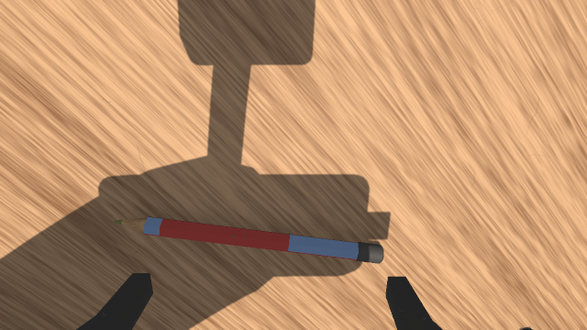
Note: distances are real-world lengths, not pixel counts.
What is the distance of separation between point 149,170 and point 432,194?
5.40 inches

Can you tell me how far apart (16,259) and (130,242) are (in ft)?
0.20

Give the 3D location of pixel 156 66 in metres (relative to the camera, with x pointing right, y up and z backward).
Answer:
(-0.058, 0.042, -0.142)

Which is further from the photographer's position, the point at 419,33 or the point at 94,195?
the point at 94,195

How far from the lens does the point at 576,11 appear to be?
13.7cm

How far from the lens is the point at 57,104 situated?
0.480 feet

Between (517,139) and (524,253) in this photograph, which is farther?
(524,253)

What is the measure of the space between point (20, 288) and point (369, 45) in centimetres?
21.7

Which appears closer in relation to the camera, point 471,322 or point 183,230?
point 183,230

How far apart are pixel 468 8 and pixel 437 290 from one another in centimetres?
14.3

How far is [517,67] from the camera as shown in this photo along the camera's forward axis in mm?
145

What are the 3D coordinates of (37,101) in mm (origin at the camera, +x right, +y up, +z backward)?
(-111, 28, -146)

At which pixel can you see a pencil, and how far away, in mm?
(256,238), 163 mm

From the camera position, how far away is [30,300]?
0.18 m

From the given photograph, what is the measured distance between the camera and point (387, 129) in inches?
6.05

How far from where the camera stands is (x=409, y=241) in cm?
17.5

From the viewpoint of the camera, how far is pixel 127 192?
0.531 ft

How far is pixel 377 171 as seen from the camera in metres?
0.16
